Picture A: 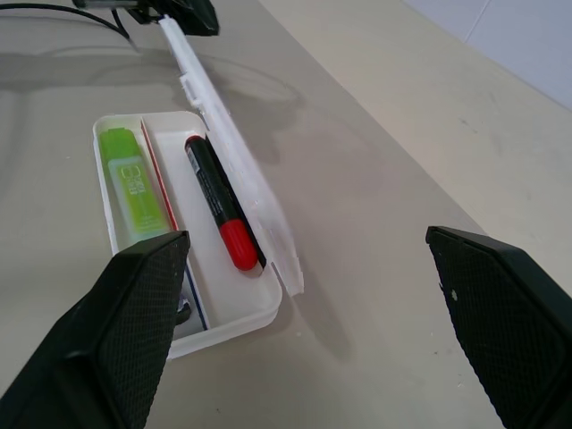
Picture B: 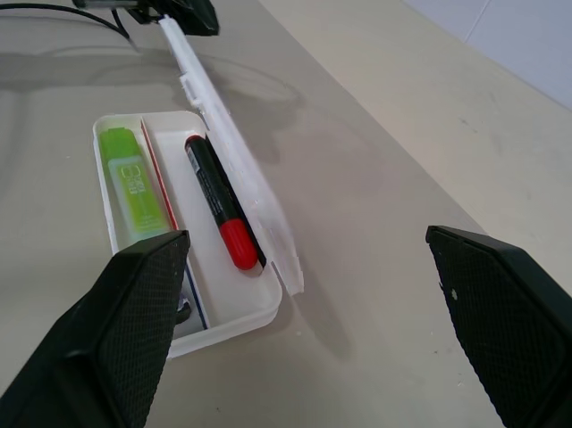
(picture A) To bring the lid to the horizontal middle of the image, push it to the right.
